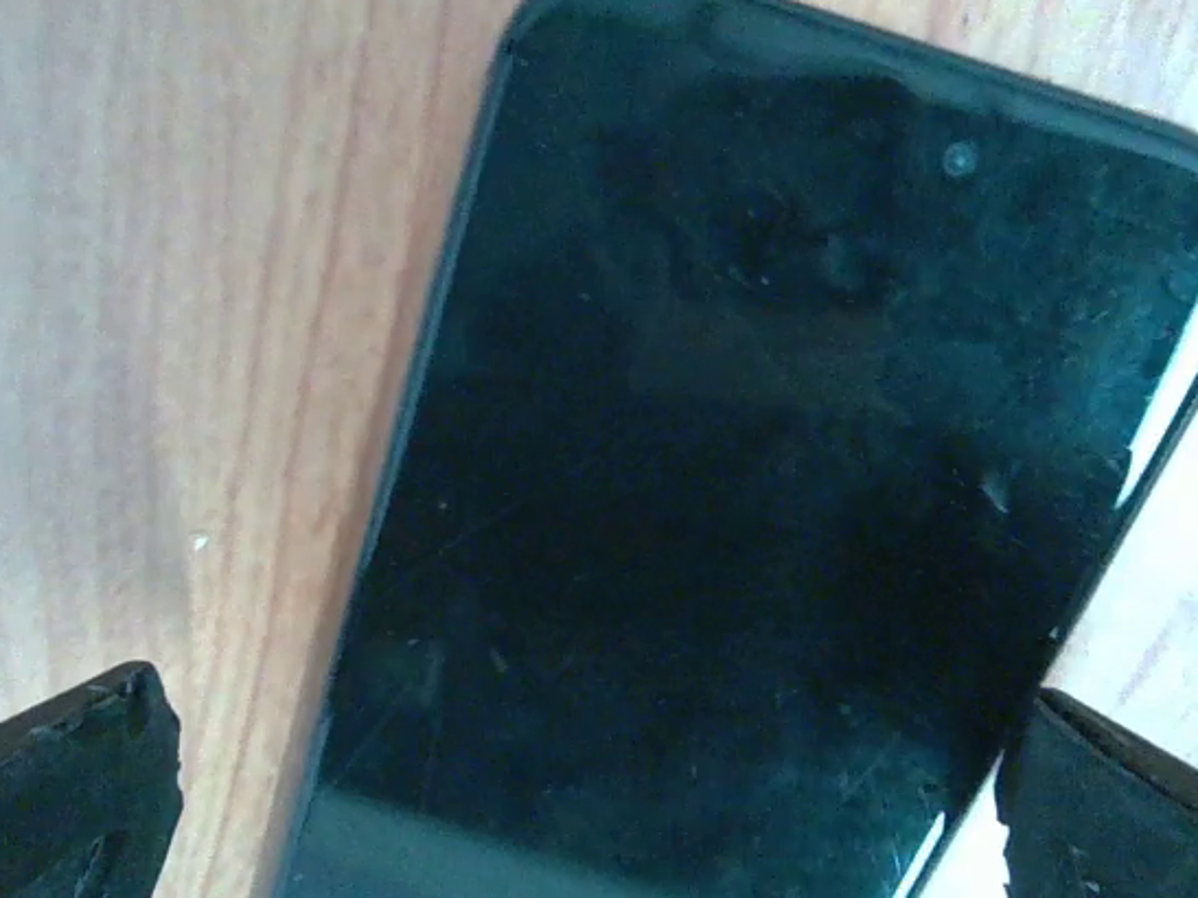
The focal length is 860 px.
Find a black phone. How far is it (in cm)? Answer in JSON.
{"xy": [828, 327], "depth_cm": 8.8}
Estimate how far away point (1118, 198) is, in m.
0.082
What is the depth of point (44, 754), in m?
0.073
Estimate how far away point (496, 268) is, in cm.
9.0
